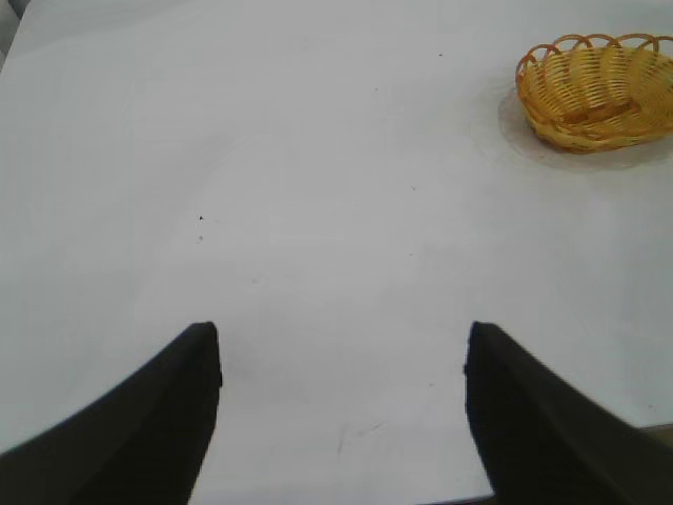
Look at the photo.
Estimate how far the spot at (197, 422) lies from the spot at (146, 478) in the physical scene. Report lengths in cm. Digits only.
2.5
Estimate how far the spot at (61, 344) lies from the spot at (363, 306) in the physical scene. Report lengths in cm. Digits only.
21.6
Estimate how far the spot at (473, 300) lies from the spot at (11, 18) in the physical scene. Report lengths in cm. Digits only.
66.2
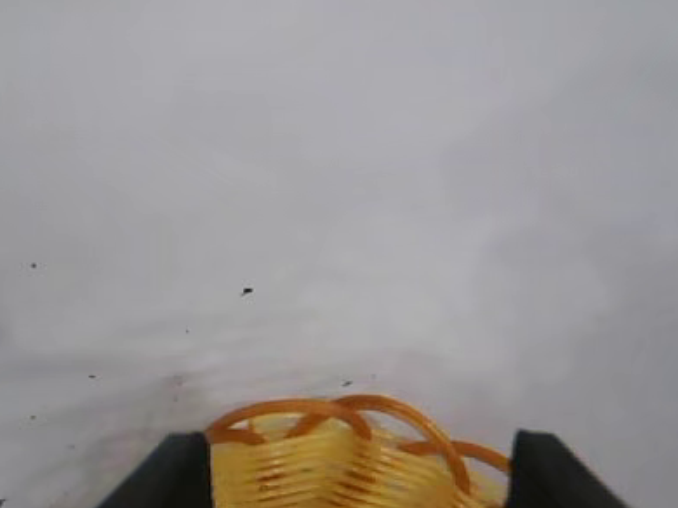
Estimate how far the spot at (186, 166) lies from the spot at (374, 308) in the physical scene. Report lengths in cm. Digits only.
7.4
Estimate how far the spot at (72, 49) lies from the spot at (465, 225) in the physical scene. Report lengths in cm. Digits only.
13.6
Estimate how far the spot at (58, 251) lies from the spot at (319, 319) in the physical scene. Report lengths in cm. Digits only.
8.0
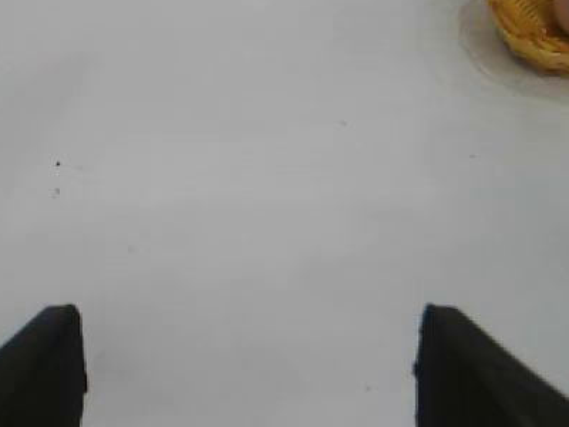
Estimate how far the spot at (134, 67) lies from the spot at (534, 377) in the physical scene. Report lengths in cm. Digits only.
43.0
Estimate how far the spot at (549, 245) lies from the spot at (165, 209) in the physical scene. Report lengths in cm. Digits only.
21.5
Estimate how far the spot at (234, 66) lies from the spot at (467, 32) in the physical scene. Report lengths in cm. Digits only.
16.1
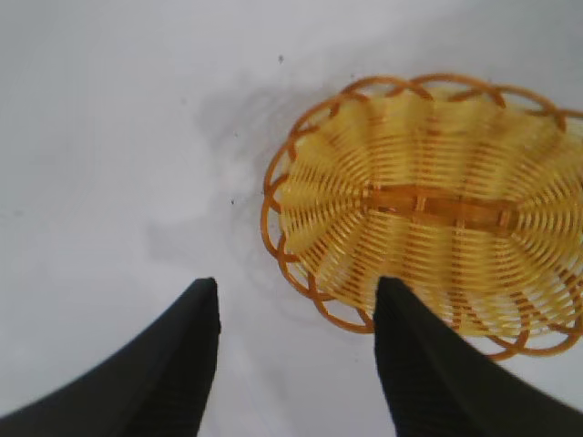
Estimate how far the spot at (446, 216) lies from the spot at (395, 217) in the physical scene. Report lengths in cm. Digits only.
2.4
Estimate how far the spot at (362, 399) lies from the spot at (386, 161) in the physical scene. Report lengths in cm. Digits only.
15.6
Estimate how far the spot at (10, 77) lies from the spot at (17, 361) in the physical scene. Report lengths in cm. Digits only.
18.9
